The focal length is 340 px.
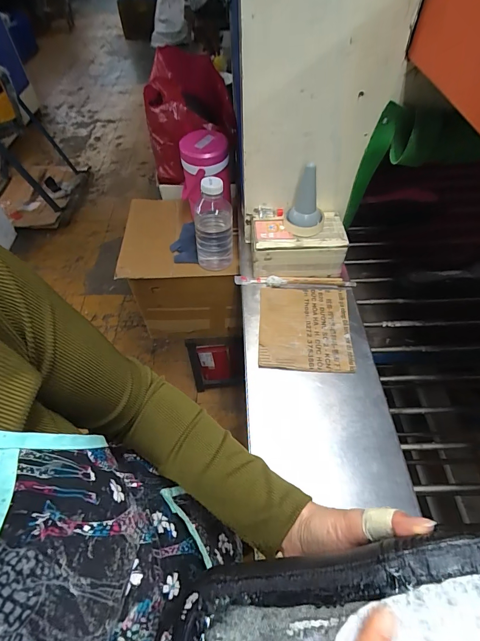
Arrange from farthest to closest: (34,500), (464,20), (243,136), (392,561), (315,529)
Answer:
(243,136), (464,20), (315,529), (392,561), (34,500)

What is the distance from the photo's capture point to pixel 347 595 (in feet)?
0.63

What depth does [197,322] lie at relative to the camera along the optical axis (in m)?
1.05

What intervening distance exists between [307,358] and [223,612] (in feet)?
1.49

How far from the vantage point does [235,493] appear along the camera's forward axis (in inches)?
11.76

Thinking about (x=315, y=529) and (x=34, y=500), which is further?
(x=315, y=529)

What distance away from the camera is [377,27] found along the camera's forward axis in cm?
52.8

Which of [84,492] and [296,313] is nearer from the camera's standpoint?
[84,492]

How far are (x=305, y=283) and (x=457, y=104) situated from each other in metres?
0.39

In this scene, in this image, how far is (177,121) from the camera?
871 millimetres

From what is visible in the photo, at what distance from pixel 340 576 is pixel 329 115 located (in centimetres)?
66.2

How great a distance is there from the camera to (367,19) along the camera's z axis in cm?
48.8

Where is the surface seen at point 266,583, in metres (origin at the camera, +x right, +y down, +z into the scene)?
(0.016, 0.161, 0.208)

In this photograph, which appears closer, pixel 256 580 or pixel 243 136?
pixel 256 580

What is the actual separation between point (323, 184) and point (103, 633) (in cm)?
74.2

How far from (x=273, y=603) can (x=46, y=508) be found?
0.468ft

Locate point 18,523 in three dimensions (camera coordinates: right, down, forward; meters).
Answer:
(-0.111, 0.101, 0.169)

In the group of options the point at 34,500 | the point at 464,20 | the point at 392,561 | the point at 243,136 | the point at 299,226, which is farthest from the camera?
the point at 299,226

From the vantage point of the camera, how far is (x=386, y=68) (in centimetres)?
55.4

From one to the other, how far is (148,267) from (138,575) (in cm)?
74.7

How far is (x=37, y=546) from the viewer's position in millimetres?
177

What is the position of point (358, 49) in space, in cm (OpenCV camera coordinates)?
(18.5, -42.4, 53.2)

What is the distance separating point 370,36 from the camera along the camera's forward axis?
0.53 metres
